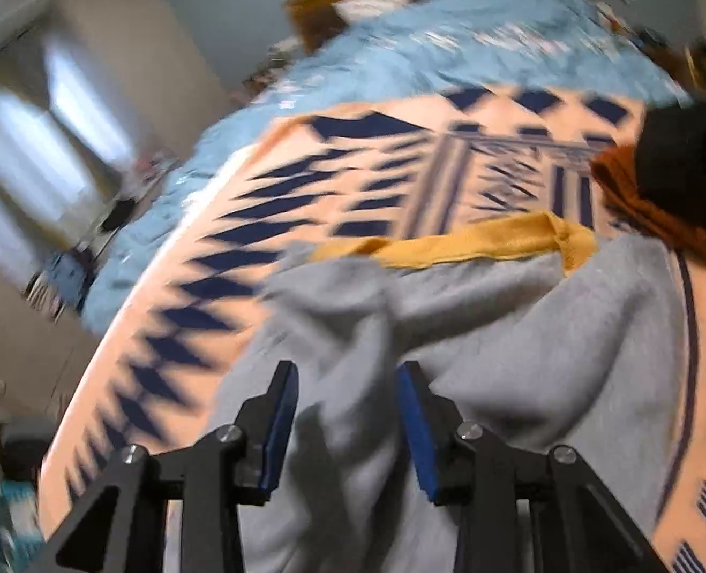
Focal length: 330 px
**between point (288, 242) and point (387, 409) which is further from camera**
point (288, 242)

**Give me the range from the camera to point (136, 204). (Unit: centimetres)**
approx. 180.8 cm

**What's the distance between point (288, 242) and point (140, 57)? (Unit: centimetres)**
approx. 245.5 cm

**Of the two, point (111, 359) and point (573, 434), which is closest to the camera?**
point (573, 434)

